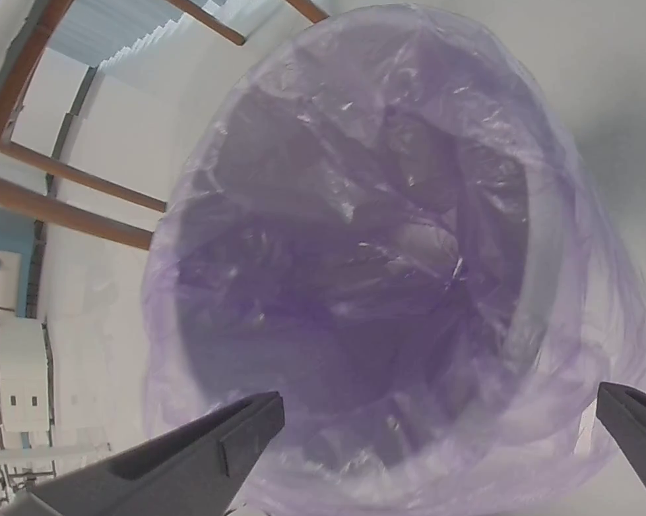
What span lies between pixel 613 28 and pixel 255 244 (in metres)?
0.431

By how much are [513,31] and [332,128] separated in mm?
317

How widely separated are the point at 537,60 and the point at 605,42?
83 mm

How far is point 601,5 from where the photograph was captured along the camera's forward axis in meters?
0.242

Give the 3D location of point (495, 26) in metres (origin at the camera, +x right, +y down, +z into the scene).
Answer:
(0.199, -0.296, 0.334)

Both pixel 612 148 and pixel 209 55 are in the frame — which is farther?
pixel 209 55

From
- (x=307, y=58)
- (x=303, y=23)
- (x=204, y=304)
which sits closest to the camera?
(x=307, y=58)

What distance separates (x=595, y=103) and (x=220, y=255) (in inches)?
14.59

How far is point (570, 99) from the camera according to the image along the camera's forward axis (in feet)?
0.882

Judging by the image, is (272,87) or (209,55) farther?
(209,55)

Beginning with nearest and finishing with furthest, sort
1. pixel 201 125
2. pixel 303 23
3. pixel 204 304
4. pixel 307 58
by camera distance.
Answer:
1. pixel 307 58
2. pixel 204 304
3. pixel 303 23
4. pixel 201 125

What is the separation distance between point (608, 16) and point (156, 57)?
1500 millimetres

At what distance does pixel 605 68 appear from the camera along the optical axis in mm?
242

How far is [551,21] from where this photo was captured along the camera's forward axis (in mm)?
285

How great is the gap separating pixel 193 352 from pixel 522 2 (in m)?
0.500

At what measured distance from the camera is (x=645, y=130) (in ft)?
0.701

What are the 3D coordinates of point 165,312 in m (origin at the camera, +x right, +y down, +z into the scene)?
(-0.094, 0.032, 0.206)

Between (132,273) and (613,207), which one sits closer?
(613,207)

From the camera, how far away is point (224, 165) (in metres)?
0.218

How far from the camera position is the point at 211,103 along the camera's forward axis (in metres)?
0.789

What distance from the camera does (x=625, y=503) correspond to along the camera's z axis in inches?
7.23

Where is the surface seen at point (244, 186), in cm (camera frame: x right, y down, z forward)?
(-5.2, -4.5, 22.5)

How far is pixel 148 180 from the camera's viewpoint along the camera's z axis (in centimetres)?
98.5
